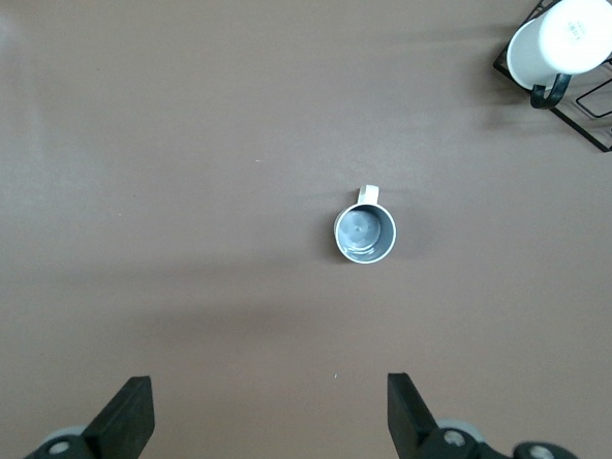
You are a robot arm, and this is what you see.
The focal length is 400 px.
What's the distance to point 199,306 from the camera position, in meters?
0.648 m

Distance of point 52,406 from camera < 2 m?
Yep

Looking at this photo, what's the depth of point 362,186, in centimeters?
62.7 cm

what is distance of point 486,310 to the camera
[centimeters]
63.9 cm

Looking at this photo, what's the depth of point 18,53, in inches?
24.6 in

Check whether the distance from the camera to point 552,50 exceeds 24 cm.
Yep

